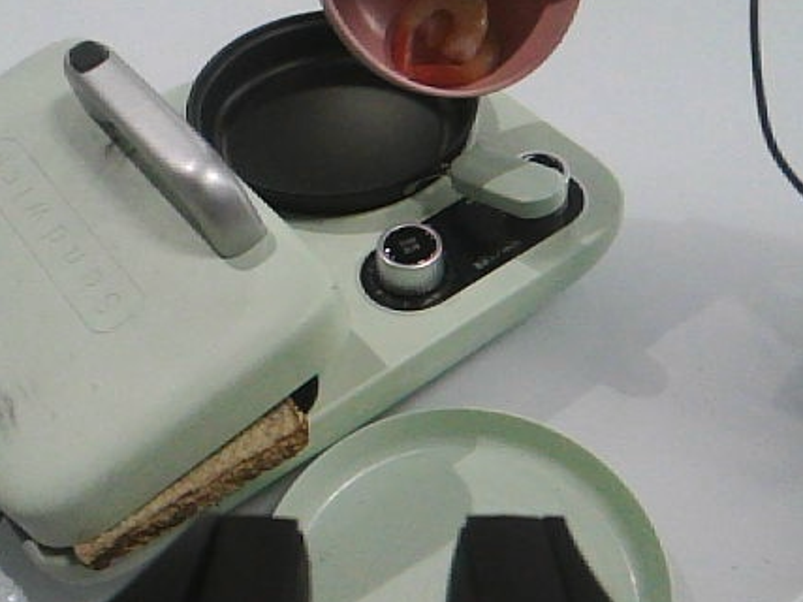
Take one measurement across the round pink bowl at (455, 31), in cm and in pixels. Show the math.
True size ~ 10.2 cm
Opposite edges: (337, 31), (565, 31)
Size in pixels = 565 - 337 = 228 px
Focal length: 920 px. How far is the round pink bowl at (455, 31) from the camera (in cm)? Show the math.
Depth = focal length * true size / size in pixels = 920 * 10.2 / 228 = 41.2 cm
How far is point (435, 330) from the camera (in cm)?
44.7
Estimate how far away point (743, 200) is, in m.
0.57
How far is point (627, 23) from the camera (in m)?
0.68
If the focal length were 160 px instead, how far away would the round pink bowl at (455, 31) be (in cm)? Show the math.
Depth = focal length * true size / size in pixels = 160 * 10.2 / 228 = 7.2 cm
